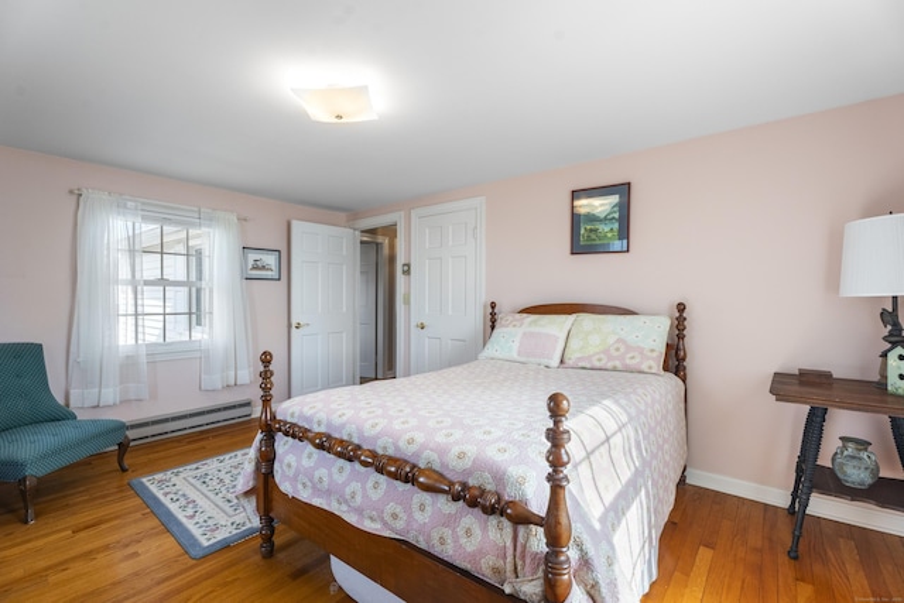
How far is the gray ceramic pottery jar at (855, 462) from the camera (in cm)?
191.5
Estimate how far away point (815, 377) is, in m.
2.086
